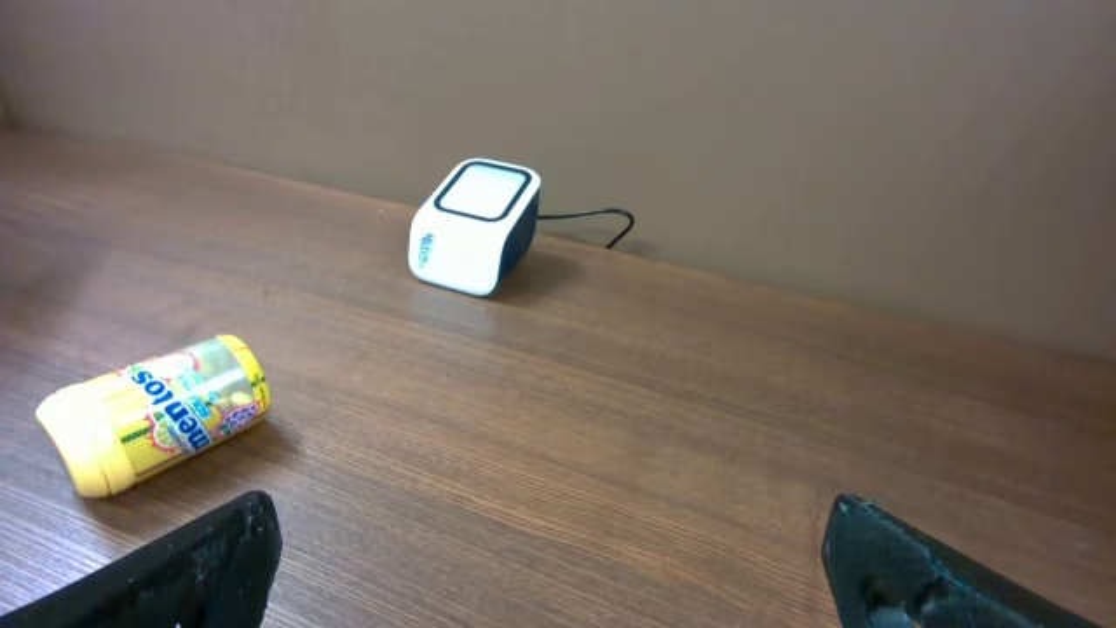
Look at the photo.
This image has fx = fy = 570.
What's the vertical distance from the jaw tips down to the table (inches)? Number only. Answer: 6.7
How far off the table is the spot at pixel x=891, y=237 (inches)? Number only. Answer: 2.9
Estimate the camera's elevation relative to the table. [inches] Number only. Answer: 9.8
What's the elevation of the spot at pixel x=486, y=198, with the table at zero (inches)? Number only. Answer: 2.9
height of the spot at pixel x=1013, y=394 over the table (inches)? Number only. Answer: 0.0
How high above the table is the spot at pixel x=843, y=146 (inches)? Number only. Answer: 5.8
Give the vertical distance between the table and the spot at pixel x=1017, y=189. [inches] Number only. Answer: 5.4
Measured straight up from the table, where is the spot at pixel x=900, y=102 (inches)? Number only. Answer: 7.6
